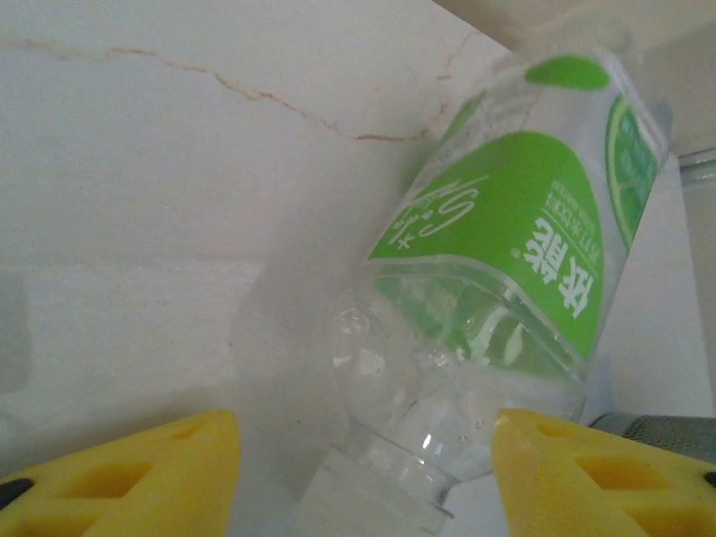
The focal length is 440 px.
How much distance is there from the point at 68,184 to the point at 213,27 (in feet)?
0.17

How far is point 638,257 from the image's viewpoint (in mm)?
341

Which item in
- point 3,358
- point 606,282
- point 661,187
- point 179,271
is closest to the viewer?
point 3,358

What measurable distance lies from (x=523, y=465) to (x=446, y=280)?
0.04 metres

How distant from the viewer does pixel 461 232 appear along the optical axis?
104 mm

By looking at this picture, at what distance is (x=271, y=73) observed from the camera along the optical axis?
0.12 meters

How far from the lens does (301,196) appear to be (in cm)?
11.8

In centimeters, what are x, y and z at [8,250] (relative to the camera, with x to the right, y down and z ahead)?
(-6.0, -0.3, 7.5)

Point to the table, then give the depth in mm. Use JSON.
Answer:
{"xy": [145, 224], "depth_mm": 91}

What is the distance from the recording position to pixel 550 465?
0.220 feet

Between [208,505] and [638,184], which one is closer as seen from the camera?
[208,505]

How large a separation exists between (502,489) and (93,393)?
82 mm

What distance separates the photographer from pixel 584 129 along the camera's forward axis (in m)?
0.12

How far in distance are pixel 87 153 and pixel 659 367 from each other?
0.41 m

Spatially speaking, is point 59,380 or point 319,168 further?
point 319,168

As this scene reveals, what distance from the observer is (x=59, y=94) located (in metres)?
0.08

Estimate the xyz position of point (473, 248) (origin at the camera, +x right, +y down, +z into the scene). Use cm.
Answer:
(2.6, -0.4, 10.0)

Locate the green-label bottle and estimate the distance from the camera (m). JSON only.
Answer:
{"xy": [492, 291], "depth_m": 0.096}

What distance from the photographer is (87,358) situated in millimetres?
81
